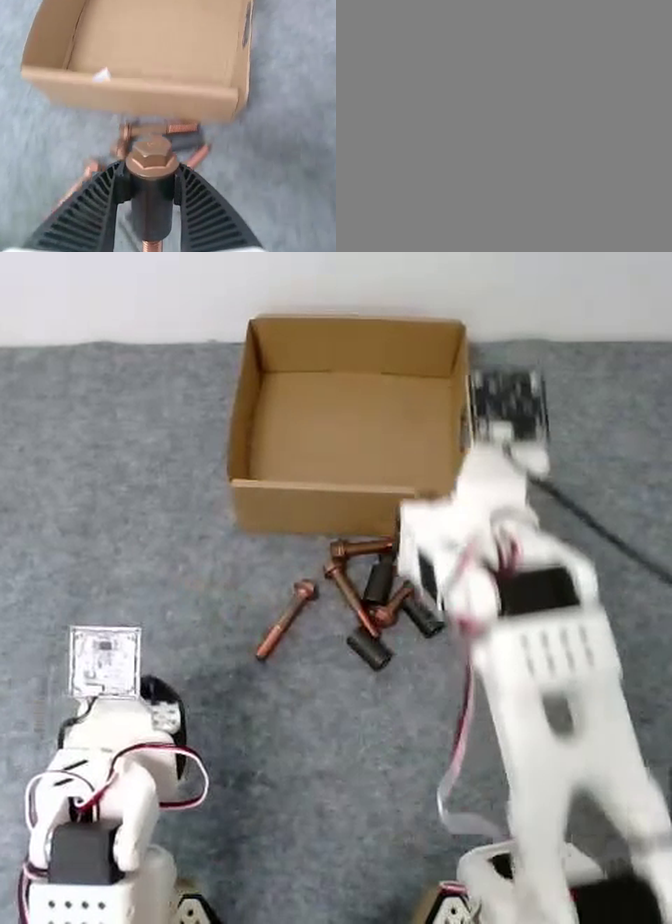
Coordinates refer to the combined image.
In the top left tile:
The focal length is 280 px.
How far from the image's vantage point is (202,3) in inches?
13.02

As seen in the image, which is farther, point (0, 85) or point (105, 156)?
point (0, 85)

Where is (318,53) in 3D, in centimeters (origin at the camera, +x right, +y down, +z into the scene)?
(15.7, -7.6, 29.3)

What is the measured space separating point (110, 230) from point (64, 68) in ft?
0.835

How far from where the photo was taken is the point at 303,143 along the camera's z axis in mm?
263

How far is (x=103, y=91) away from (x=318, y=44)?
22.9 centimetres

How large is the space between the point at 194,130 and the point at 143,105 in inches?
2.17

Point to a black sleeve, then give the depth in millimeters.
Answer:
(151, 205), 123 millimeters

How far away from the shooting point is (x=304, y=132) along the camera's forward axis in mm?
266

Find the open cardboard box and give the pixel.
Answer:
(131,93)

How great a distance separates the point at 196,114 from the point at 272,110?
8.0 centimetres

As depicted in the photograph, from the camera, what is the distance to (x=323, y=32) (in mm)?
301

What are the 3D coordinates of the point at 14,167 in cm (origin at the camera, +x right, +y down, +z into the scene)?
(-15.6, 4.2, 28.7)

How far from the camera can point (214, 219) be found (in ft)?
0.307

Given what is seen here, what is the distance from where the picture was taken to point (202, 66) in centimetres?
30.1

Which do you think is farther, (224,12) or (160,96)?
(224,12)

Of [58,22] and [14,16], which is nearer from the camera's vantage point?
[58,22]

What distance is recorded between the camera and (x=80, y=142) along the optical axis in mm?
288

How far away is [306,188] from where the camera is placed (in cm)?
24.9
